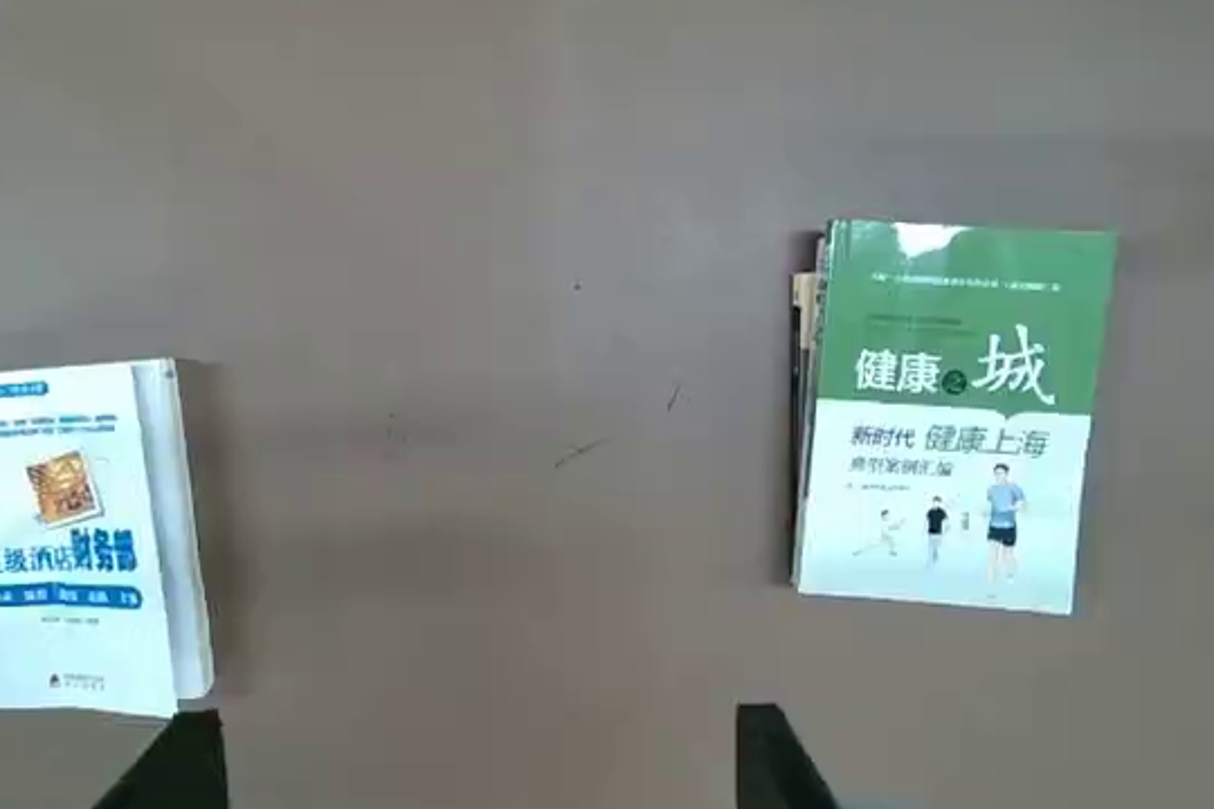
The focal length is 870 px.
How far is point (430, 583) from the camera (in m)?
0.614
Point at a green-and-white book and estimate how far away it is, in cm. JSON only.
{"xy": [958, 414], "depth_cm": 54.4}
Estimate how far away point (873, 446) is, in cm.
55.1
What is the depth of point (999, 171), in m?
0.568
